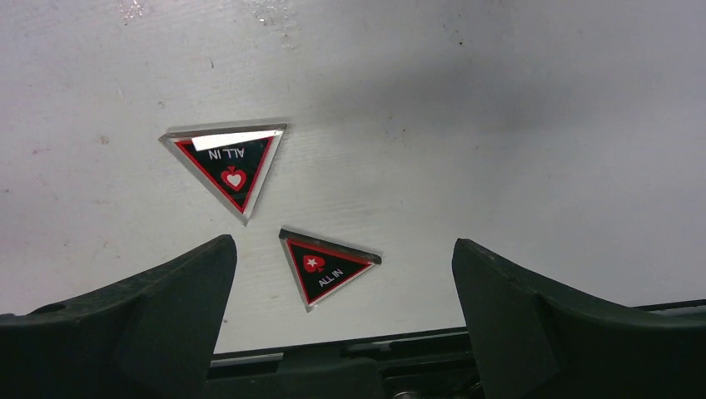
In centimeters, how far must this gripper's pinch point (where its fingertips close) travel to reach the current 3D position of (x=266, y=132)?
8.4

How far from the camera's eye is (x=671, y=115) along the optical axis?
0.643ft

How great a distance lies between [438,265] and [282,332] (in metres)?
0.14

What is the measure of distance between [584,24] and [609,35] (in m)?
0.01

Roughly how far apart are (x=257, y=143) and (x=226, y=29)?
0.06m

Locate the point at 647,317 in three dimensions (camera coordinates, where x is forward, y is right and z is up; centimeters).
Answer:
(7.0, 5.8, -2.3)

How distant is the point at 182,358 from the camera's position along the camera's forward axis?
0.335ft

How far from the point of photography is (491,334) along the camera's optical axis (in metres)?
0.11

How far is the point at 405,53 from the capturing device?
182 millimetres

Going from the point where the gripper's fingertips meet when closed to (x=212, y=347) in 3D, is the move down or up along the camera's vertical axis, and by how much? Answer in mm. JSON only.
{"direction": "down", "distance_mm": 34}

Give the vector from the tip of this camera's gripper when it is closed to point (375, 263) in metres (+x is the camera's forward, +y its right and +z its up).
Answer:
(0.093, 0.020, -0.025)

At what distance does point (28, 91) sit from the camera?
0.19 meters

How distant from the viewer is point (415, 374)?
0.31 meters

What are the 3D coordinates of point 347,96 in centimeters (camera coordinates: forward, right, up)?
(19.3, -0.1, 5.5)

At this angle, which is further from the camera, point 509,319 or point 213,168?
point 213,168

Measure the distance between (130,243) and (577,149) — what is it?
0.29 meters

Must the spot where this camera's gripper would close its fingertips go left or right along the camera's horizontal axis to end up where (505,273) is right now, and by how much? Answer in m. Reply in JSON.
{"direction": "right", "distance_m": 0.047}

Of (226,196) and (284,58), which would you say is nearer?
(284,58)

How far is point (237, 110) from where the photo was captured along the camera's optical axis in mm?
198

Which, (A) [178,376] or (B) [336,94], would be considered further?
(B) [336,94]

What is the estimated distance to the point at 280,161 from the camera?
0.701 ft

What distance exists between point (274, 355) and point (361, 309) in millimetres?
97

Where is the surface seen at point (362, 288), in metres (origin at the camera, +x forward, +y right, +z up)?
(0.264, 0.009, -0.066)

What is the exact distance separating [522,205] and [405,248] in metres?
0.08

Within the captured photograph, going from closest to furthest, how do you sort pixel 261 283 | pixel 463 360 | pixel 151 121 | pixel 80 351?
pixel 80 351 < pixel 151 121 < pixel 261 283 < pixel 463 360

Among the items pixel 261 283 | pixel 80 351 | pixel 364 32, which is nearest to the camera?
pixel 80 351

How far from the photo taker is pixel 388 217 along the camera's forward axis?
23.3 centimetres
